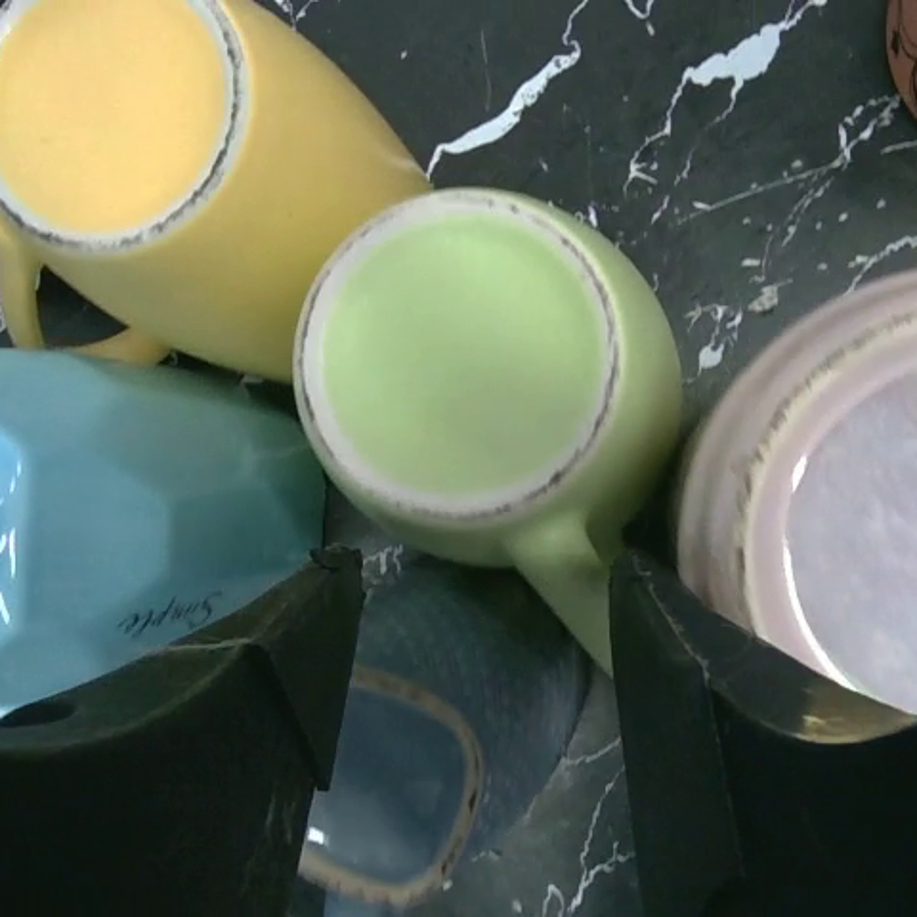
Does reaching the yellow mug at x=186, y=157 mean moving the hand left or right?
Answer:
Left
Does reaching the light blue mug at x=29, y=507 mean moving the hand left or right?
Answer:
Left
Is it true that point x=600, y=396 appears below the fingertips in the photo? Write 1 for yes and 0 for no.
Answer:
0
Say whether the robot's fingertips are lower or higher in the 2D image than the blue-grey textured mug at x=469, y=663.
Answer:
Higher
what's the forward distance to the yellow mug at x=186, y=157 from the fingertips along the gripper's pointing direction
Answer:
~5 centimeters
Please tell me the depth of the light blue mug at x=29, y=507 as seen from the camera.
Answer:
~14 centimeters
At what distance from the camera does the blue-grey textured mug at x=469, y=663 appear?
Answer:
~18 centimeters
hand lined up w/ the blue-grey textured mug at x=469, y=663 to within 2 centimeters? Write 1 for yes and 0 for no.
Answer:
0
